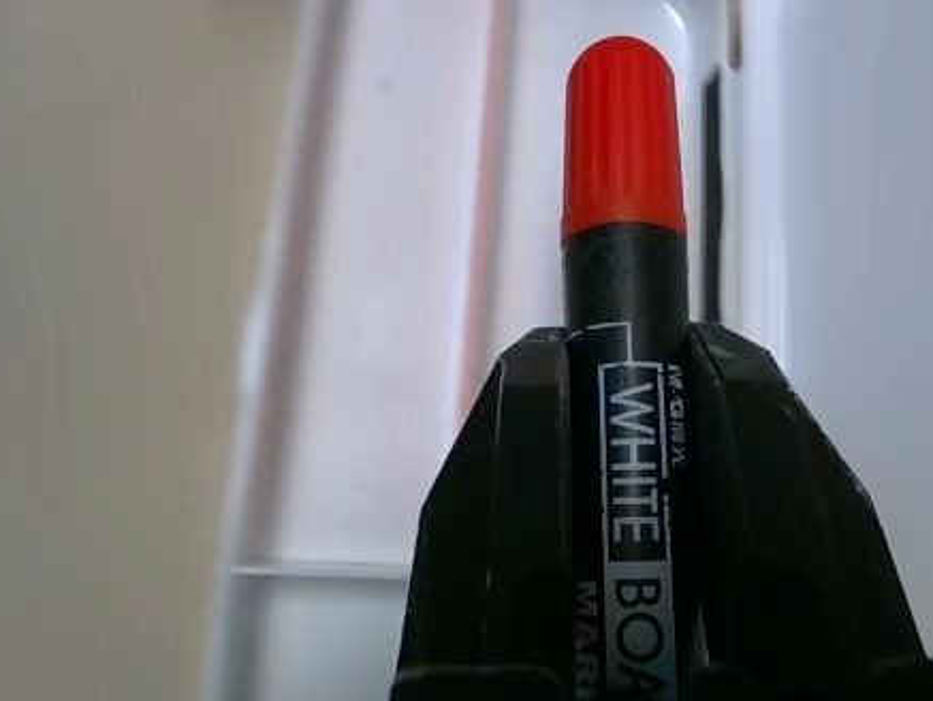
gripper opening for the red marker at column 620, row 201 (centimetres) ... 1.4
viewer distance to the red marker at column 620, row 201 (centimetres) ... 11.6
